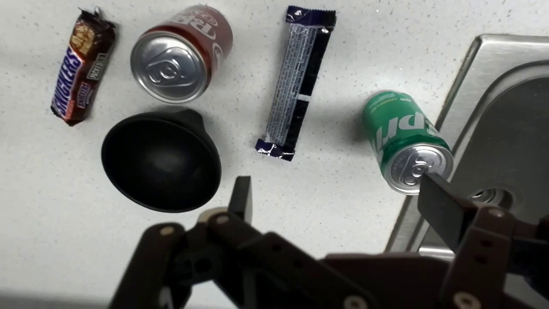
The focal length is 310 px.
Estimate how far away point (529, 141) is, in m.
0.345
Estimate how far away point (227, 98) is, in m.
0.343
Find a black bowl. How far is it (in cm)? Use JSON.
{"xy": [161, 165], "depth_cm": 35.8}
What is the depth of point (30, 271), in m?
0.518
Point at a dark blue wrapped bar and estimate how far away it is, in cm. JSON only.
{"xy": [296, 86], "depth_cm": 31.1}
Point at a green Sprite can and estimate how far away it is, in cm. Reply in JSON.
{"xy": [392, 120], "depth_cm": 27.7}
